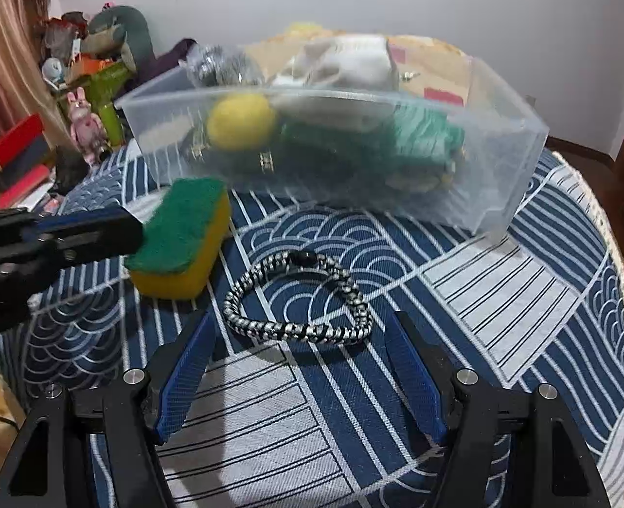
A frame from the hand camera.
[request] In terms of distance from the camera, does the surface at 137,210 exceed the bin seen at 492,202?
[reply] Yes.
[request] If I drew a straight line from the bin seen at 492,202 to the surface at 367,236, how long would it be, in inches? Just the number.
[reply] 2.8
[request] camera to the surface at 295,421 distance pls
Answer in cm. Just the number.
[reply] 10.1
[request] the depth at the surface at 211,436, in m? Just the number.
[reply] 0.096
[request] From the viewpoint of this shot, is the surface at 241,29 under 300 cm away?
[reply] Yes.
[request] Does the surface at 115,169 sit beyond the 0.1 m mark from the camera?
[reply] Yes.
